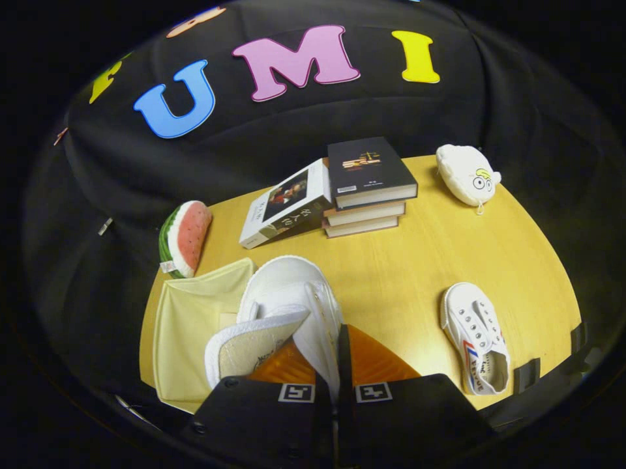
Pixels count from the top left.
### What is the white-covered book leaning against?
The white-covered book is leaning against a stack of books.

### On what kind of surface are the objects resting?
The objects are resting on a light-coloured wooden tabletop.

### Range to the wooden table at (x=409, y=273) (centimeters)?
approximately 36.5 cm

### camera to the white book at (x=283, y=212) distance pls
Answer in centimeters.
approximately 45.1 cm

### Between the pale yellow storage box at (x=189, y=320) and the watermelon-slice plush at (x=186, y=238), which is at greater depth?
the watermelon-slice plush

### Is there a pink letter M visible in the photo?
Yes, there is.

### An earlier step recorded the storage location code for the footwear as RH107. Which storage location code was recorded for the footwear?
RH107

